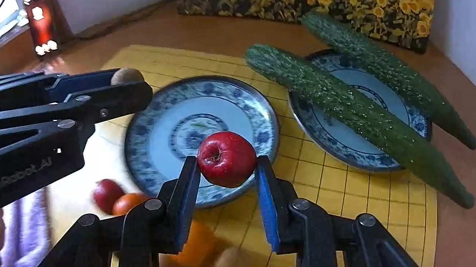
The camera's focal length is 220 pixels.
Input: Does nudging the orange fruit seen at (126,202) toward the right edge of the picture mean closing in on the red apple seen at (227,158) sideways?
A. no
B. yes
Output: B.
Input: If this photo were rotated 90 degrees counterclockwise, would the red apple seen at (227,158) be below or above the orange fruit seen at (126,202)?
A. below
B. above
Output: B.
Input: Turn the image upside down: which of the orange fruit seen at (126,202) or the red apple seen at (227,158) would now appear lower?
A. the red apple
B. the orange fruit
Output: A.
